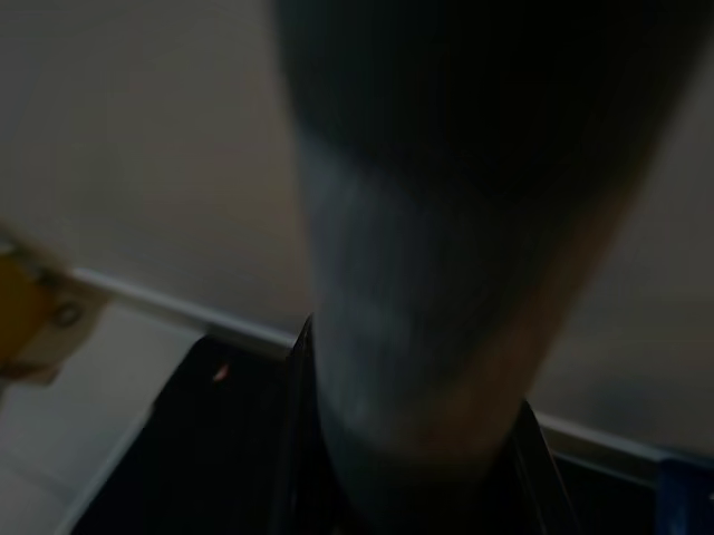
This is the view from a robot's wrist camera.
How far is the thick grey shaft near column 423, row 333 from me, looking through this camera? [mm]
68 millimetres from the camera.
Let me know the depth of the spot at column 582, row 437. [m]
Somewhere near 0.535 metres.
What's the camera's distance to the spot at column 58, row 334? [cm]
Close to 76.9 centimetres.
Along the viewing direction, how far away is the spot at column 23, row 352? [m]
It's about 0.761 metres away.
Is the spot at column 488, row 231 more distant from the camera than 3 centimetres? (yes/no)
Yes.
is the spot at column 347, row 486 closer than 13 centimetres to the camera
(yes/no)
Yes.
